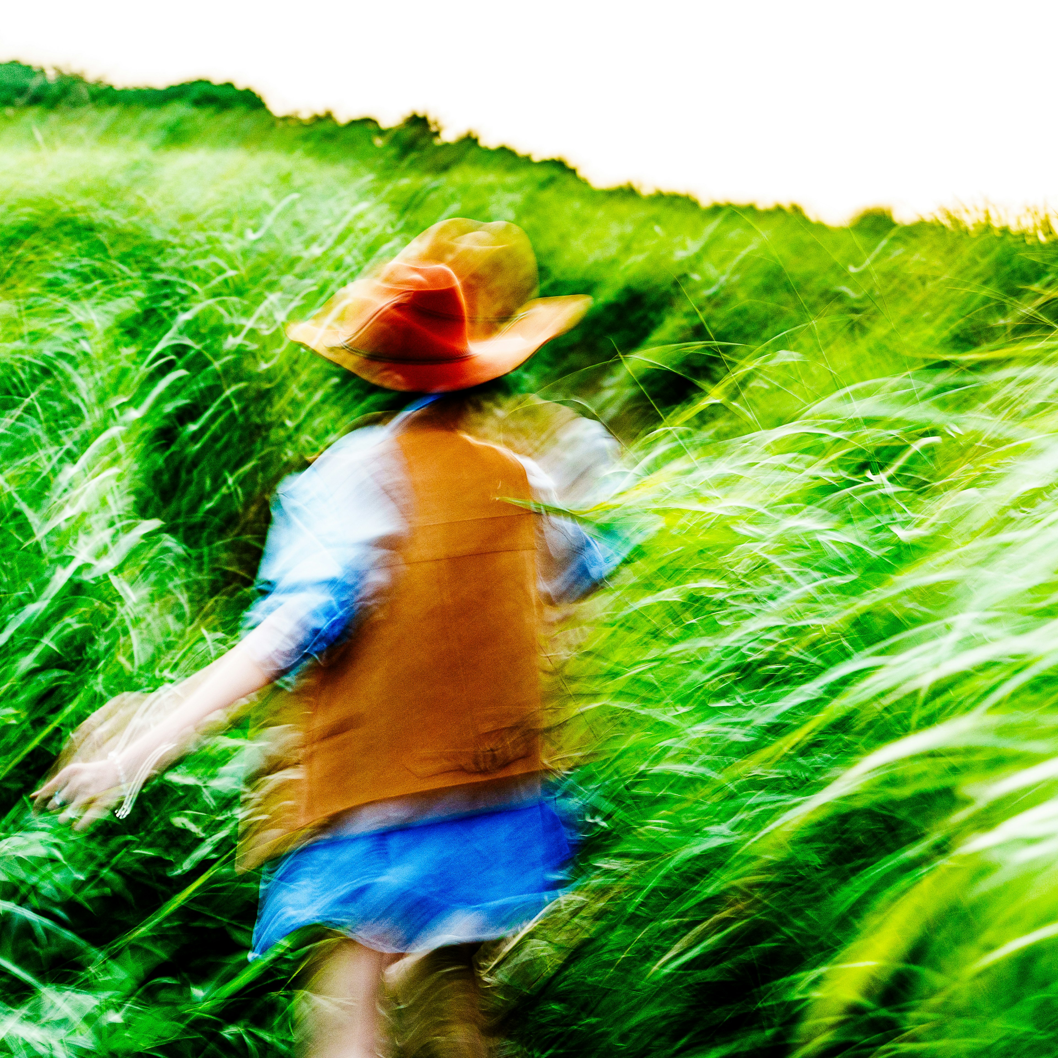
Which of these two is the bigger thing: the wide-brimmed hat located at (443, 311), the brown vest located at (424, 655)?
brown vest

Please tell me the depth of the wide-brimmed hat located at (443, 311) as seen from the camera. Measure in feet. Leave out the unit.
5.3

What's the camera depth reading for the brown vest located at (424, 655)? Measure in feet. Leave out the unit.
5.2

